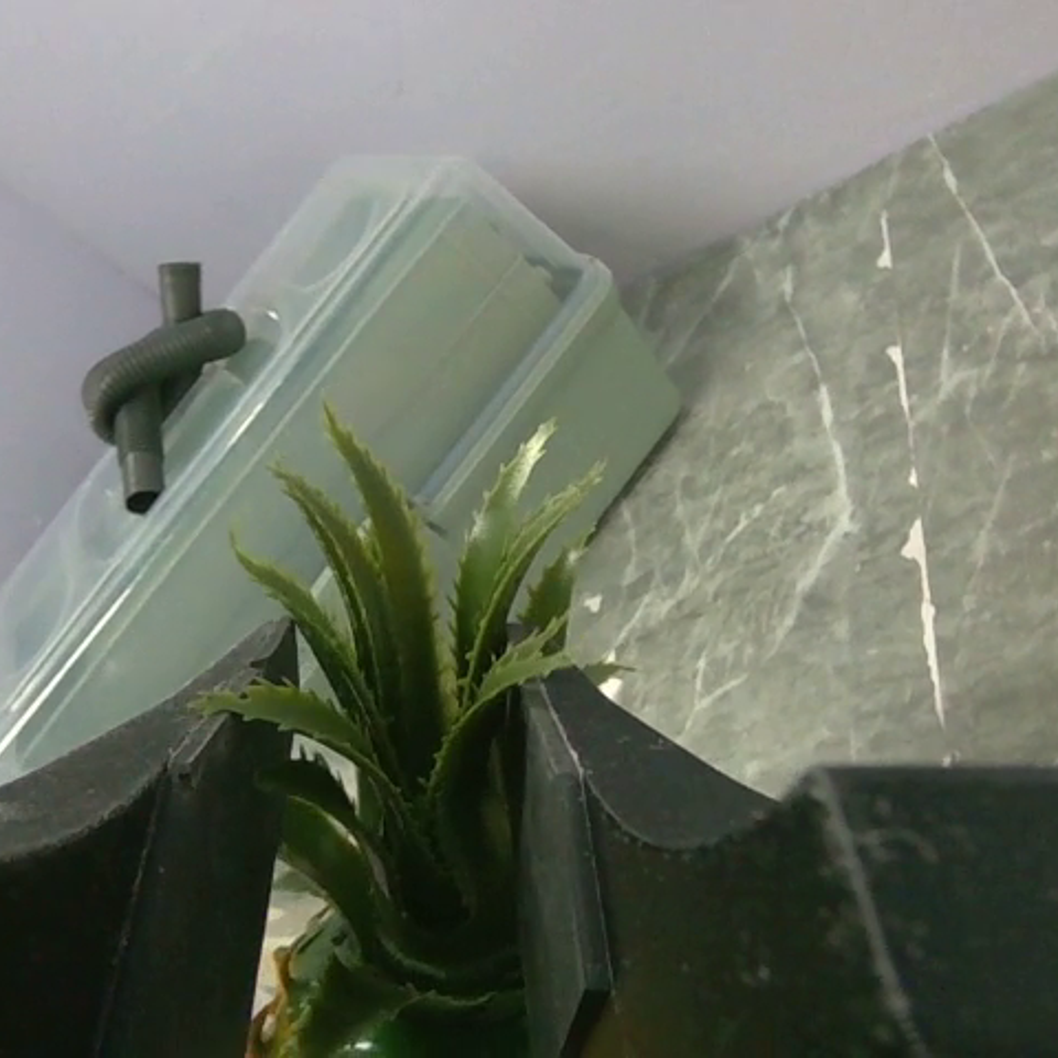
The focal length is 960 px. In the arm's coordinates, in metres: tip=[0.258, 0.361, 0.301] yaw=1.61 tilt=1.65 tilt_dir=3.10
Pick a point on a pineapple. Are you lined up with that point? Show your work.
Pineapple: at (397, 970)
Where the gripper would land, going straight down: (401, 644)
Offset right in the image ~ -0.022 m
Offset up in the image ~ -0.037 m
Image right, in the arm's axes = (cos(yaw), sin(yaw)) = (cos(1.61), sin(1.61)) = (-0.039, 0.999)
Image up, in the arm's axes = (-sin(yaw), cos(yaw)) = (-0.999, -0.039)
Move = offset right * image right + offset up * image up = -0.022 * (-0.039, 0.999) + (-0.037) * (-0.999, -0.039) = (0.038, -0.021) m
New position = tip + move = (0.258, 0.361) + (0.038, -0.021) = (0.296, 0.340) m
Distance to move = sqrt(0.038**2 + (-0.021)**2) = 0.043 m
Lined up (within 0.02 m)? 0.043 >= 0.02, so no
